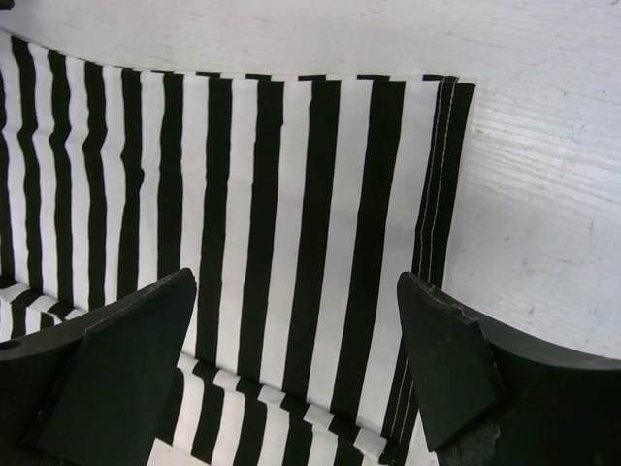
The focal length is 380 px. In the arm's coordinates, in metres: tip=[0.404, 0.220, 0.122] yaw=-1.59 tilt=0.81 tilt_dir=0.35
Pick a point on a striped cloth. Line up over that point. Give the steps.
Striped cloth: pixel (298, 189)
Going straight down, the gripper lands at: (357, 243)
Gap right in the image ≈ -0.041 m
Gap up in the image ≈ 0.034 m
Image right, in the arm's axes = (cos(yaw), sin(yaw)) = (cos(-1.59), sin(-1.59)) = (-0.019, -1.000)
Image up, in the arm's axes = (-sin(yaw), cos(yaw)) = (1.000, -0.019)
Move = gap right * image right + gap up * image up = -0.041 * (-0.019, -1.000) + 0.034 * (1.000, -0.019) = (0.035, 0.040) m
Goal = tip + move = (0.404, 0.220) + (0.035, 0.040) = (0.439, 0.260) m
Distance to move = sqrt(0.035^2 + 0.040^2) = 0.053 m
Lined up already (within 0.02 m)? 0.053 >= 0.02, so no
